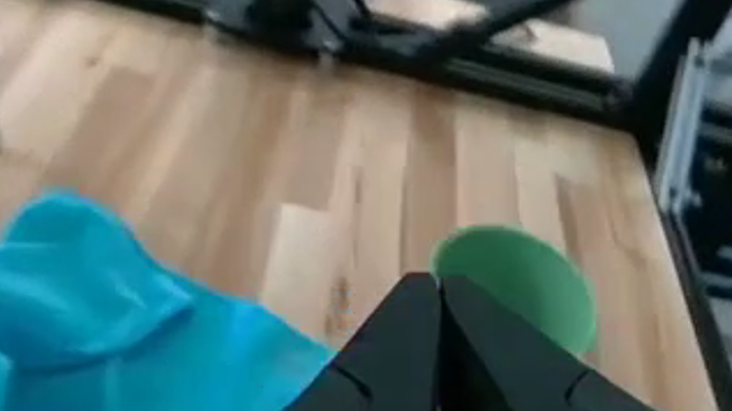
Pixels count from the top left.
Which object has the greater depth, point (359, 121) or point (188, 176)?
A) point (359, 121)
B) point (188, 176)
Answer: A
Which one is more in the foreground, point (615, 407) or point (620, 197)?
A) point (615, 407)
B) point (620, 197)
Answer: A
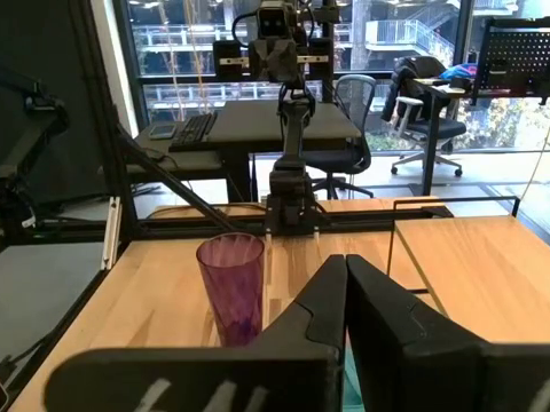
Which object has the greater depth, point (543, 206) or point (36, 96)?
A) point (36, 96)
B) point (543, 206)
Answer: B
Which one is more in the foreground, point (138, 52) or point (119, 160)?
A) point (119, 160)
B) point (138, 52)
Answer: A
